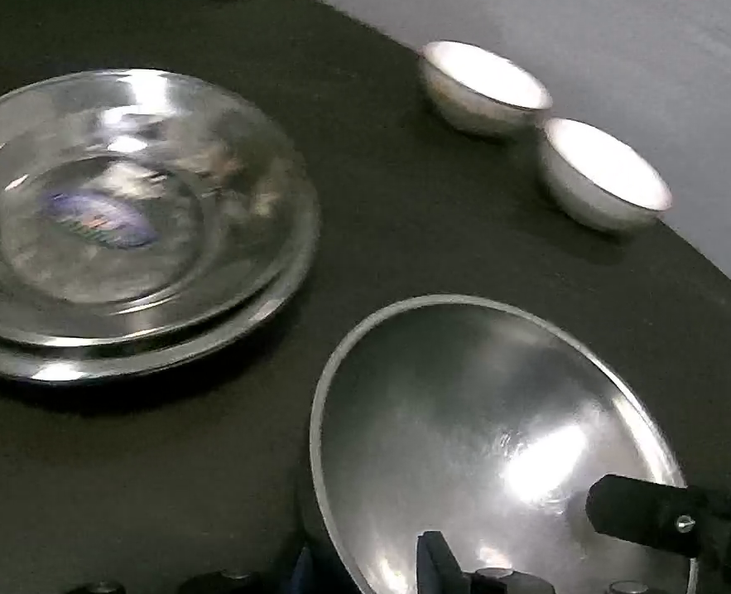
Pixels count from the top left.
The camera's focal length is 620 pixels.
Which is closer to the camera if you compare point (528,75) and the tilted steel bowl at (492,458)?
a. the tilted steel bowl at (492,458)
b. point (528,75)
a
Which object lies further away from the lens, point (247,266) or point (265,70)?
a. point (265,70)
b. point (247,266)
a
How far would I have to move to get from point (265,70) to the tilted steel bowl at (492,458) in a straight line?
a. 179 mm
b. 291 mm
b
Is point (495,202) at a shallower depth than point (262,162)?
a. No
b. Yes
a
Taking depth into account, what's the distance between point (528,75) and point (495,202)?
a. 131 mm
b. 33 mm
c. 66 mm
a
